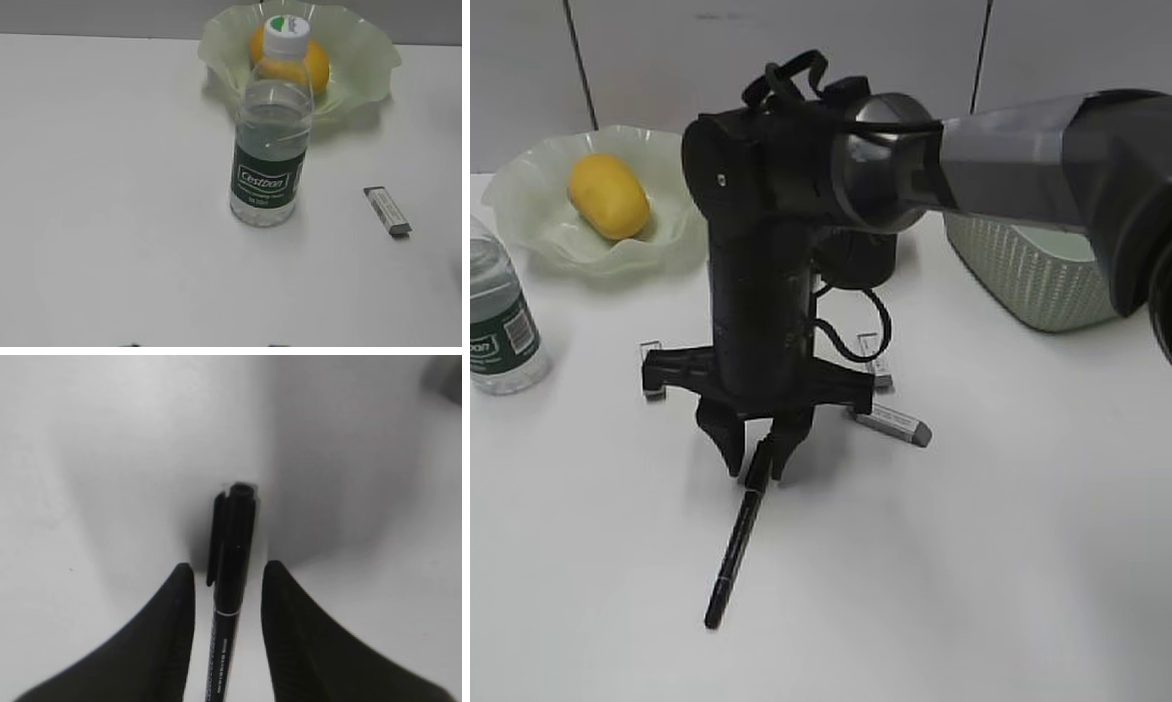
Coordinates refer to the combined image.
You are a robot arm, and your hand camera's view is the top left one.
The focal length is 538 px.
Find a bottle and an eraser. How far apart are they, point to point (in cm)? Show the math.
Bottle: at (272, 140), depth ≈ 40.7 cm
Eraser: at (388, 211), depth ≈ 48.0 cm
Gap in the image plane ≈ 12.3 cm
Depth gap = 48.0 - 40.7 = 7.3 cm
Total distance = sqrt(gap in the image plane^2 + depth gap^2) = sqrt(12.3^2 + 7.3^2) = 14.3 cm
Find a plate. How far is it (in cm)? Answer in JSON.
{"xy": [366, 63], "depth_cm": 60.4}
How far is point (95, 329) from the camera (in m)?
0.40
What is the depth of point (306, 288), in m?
0.43
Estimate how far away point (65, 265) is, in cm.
44.2
